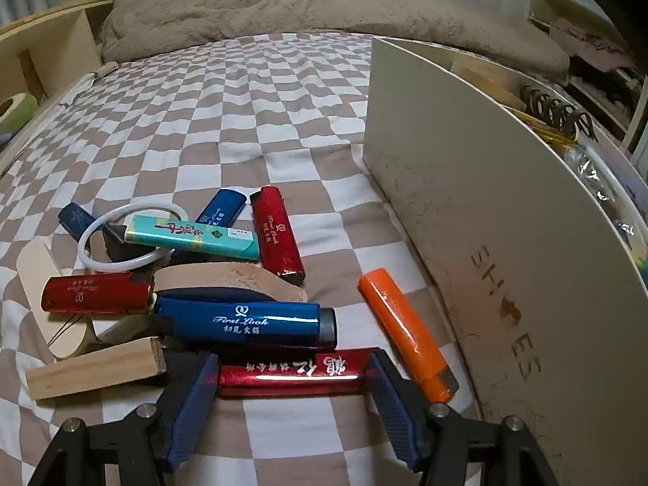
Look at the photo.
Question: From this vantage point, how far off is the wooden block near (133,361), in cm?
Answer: Estimated at 10.8 centimetres.

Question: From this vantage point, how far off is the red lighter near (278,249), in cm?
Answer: Estimated at 16.0 centimetres.

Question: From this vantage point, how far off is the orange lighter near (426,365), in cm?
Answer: Estimated at 12.2 centimetres.

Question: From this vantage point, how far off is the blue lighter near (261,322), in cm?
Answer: Estimated at 12.1 centimetres.

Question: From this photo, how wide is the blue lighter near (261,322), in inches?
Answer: The blue lighter near (261,322): about 0.7 inches.

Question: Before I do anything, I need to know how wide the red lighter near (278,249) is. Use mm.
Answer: About 21 millimetres across.

